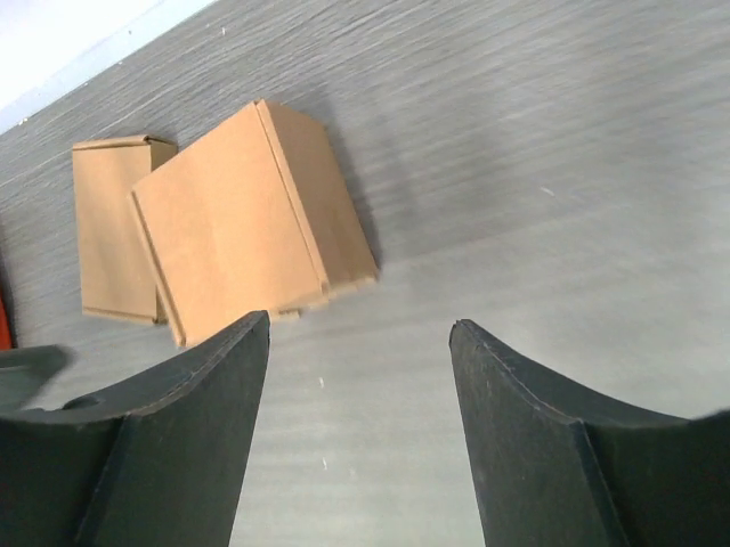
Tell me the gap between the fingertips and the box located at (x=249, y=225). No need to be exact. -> roughly 106 mm
